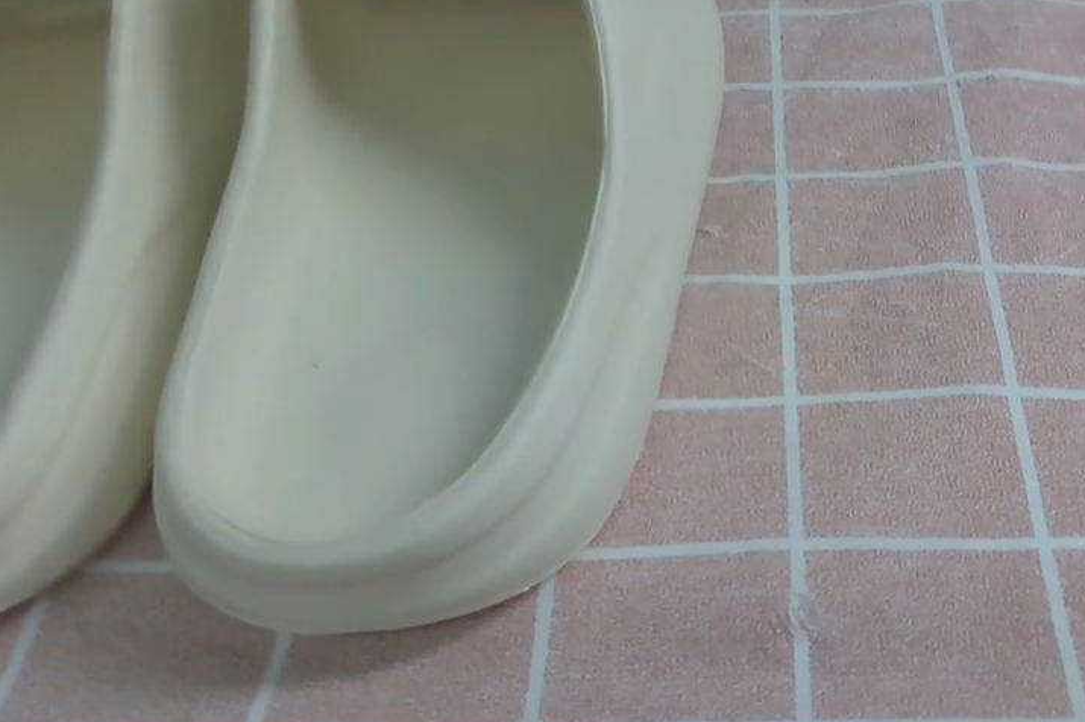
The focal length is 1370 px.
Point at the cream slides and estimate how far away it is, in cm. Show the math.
Position in the image: (415, 223)
Endpoints: (223, 196), (679, 296)
Apparent size = sqrt((679 - 223)^2 + (296 - 196)^2) = 467 px
True size ≈ 10.0 cm
Depth = focal length * true size / apparent size = 1370 * 10.0 / 467 = 29.3 cm
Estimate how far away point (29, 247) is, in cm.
32.3
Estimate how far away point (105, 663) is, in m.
0.259
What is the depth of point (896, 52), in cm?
39.7
